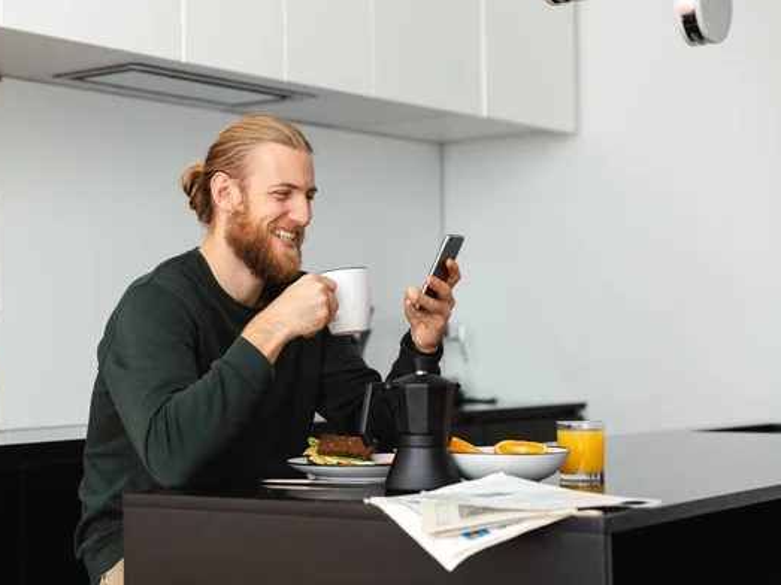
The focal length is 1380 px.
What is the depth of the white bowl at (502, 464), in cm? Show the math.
Edge pixels: (451, 456), (568, 455)
Actual size ≈ 14.2 cm
Apparent size = sqrt((568 - 451)^2 + (456 - 455)^2) = 117 px
Depth = focal length * actual size / apparent size = 1380 * 14.2 / 117 = 167.5 cm
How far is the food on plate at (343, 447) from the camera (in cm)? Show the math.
Edge pixels: (307, 447), (373, 453)
Actual size ≈ 8.9 cm
Apparent size = sqrt((373 - 307)^2 + (453 - 447)^2) = 66 px
Depth = focal length * actual size / apparent size = 1380 * 8.9 / 66 = 186.1 cm
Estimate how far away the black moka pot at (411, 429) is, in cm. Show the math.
Edge pixels: (417, 356), (417, 492)
Actual size ≈ 16.2 cm
Apparent size = 492 - 356 = 136 px
Depth = focal length * actual size / apparent size = 1380 * 16.2 / 136 = 164.4 cm
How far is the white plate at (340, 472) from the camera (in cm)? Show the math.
Edge pixels: (288, 464), (391, 464)
Actual size ≈ 13.1 cm
Apparent size = 391 - 288 = 103 px
Depth = focal length * actual size / apparent size = 1380 * 13.1 / 103 = 175.5 cm
